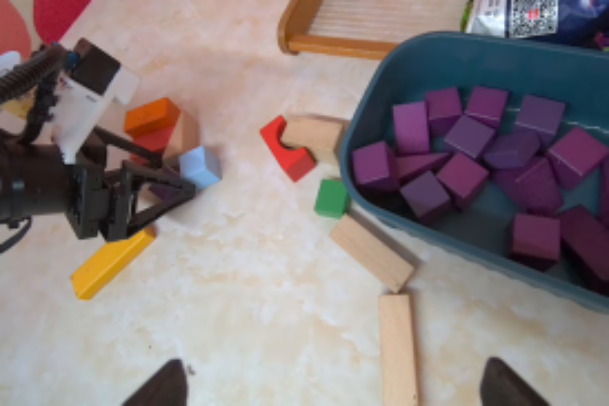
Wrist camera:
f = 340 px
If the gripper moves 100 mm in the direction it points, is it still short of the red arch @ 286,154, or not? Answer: yes
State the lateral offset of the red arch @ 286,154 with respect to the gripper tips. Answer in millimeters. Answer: left 45 mm
